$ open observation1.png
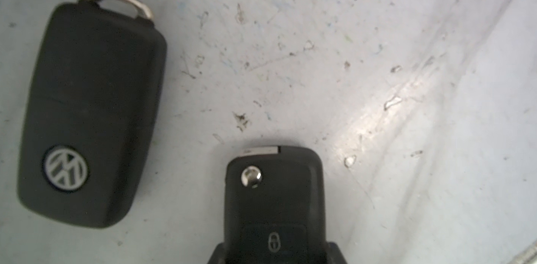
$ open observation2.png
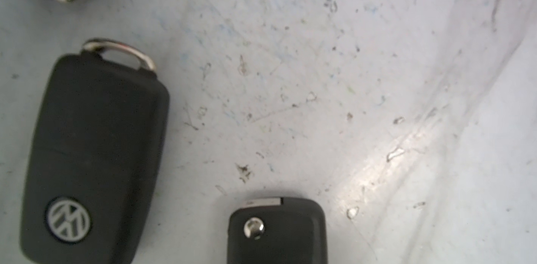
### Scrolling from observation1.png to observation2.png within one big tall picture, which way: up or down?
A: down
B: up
B

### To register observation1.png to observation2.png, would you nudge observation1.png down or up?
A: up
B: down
B

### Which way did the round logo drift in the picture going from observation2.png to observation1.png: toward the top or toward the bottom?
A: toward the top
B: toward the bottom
A

